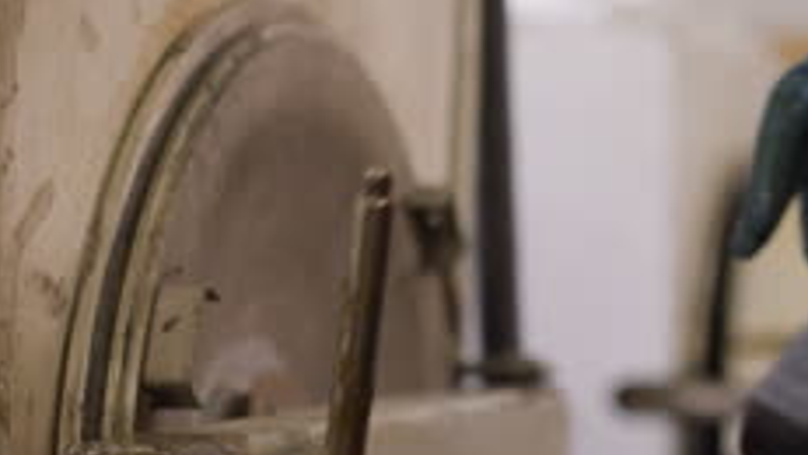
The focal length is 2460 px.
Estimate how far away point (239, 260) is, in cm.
136.6
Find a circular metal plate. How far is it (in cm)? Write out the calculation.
Position in the image: (246, 229)
Edge pixels: (138, 432), (309, 22)
Span in pixels = √((309 - 138)² + (432 - 22)²) = 444 px
Actual span ≈ 24.7 cm
Depth = focal length · actual span / span in pixels = 2460 · 24.7 / 444 = 136.9 cm
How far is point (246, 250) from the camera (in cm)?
137.4
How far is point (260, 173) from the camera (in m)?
1.383
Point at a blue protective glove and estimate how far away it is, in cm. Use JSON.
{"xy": [806, 159], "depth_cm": 140.4}
